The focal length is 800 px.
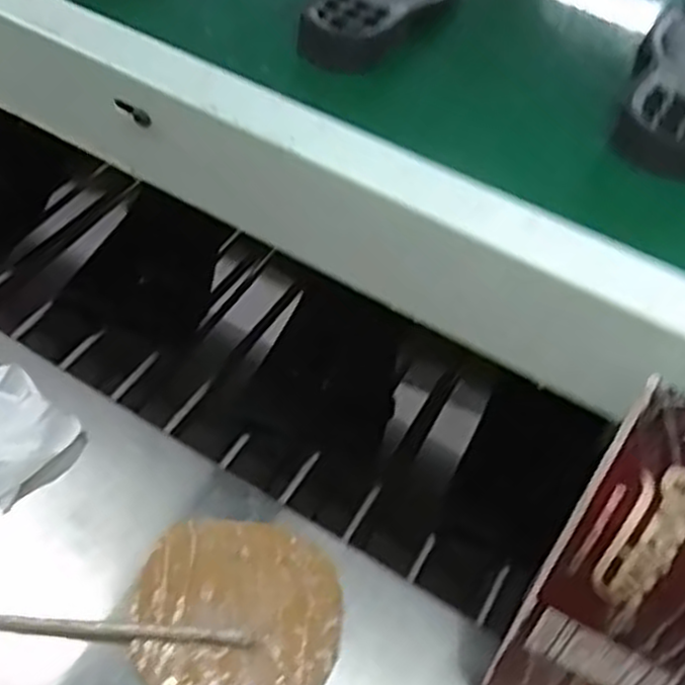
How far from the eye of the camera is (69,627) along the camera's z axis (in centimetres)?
58.8

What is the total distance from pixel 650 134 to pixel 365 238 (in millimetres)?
184

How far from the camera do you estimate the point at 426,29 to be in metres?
0.552

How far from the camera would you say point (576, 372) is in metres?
0.452

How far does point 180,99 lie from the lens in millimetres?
466

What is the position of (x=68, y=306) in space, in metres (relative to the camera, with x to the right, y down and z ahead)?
(-0.279, -0.037, 0.790)

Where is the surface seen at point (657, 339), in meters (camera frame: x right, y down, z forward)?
(0.157, -0.002, 0.411)

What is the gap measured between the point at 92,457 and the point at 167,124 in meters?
0.330

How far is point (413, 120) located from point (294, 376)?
1.007 feet

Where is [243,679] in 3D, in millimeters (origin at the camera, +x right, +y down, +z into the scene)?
(-72, 242, 583)

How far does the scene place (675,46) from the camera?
0.576 metres

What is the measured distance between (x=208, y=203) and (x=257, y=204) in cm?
3.7

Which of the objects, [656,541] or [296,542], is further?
[296,542]

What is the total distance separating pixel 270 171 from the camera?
45.8 centimetres

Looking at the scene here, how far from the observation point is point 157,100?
0.482 m

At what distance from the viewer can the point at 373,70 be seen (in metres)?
0.539

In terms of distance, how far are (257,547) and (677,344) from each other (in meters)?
0.372

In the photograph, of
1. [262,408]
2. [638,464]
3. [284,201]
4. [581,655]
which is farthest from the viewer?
[262,408]

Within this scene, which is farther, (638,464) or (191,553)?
(191,553)

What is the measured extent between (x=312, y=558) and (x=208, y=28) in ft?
1.352

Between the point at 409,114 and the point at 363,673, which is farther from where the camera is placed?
the point at 363,673

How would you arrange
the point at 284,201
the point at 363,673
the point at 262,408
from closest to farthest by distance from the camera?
the point at 284,201
the point at 363,673
the point at 262,408

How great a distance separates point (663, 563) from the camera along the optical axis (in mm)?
448
